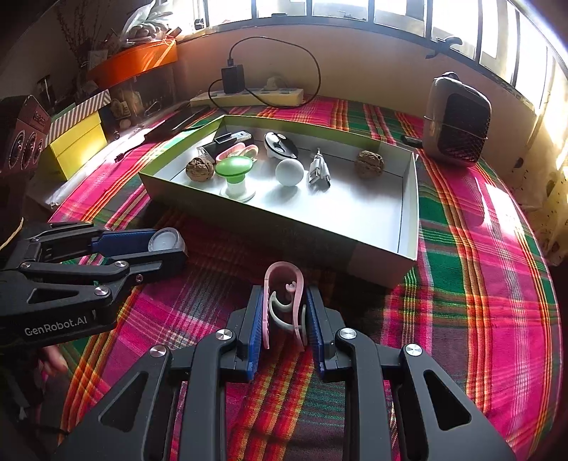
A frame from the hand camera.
Q: distance between the point at (291, 94) and the point at (355, 152)?
1) 11.5 centimetres 2) 5.3 centimetres 3) 24.8 centimetres
Answer: 3
From the camera's point of view, is the point at (291, 94) or the point at (287, 192) farther away?
1) the point at (287, 192) 2) the point at (291, 94)
Answer: 2
Is the point at (338, 197) out past 40 centimetres from the camera?
1) Yes 2) No
Answer: 2
